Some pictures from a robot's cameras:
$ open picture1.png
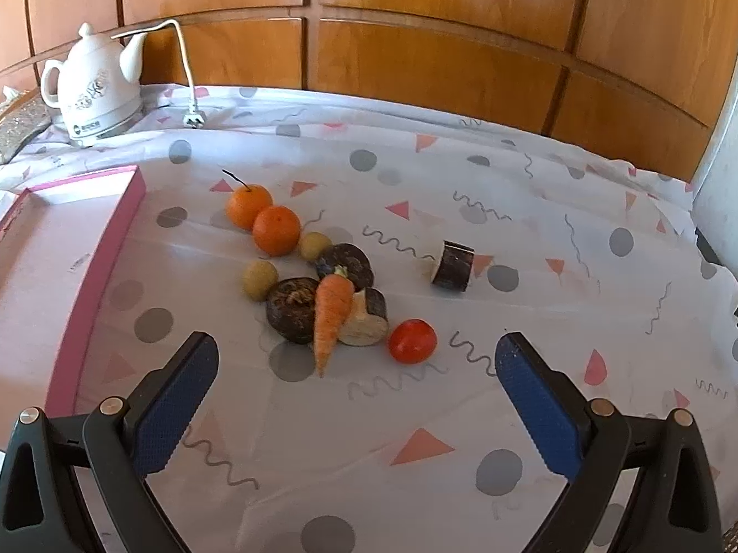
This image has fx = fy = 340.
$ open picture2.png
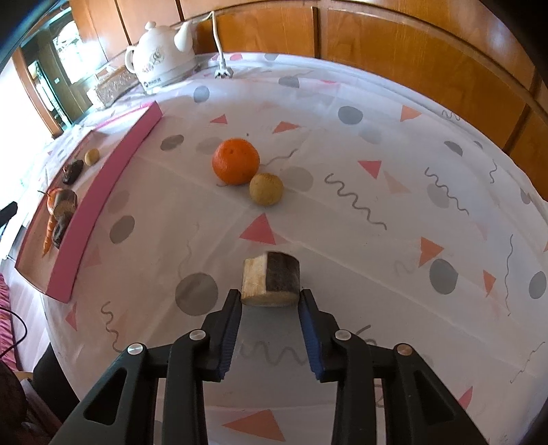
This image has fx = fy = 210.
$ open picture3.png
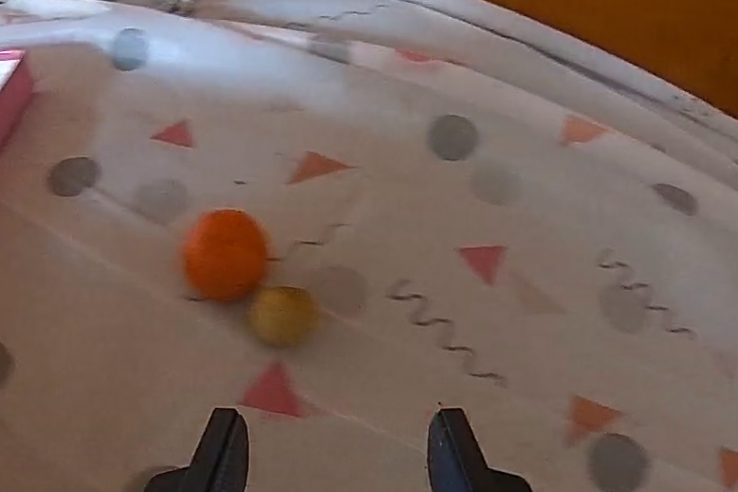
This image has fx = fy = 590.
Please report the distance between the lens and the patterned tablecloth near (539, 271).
About 11.2 in from the camera.
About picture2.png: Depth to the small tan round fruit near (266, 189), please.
The camera is 5.8 in from the small tan round fruit near (266, 189).
